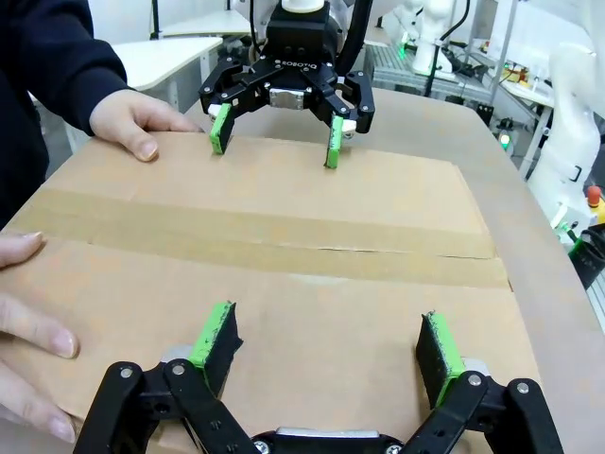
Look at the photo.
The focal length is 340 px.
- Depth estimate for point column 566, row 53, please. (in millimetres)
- Roughly 423 mm.
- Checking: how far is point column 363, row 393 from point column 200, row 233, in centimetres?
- Roughly 13.1 cm.
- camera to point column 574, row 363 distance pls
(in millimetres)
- Roughly 243 mm.
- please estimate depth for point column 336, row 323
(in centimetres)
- Roughly 15.1 cm.
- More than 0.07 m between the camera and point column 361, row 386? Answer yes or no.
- Yes.
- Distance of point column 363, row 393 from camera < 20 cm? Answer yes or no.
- Yes.
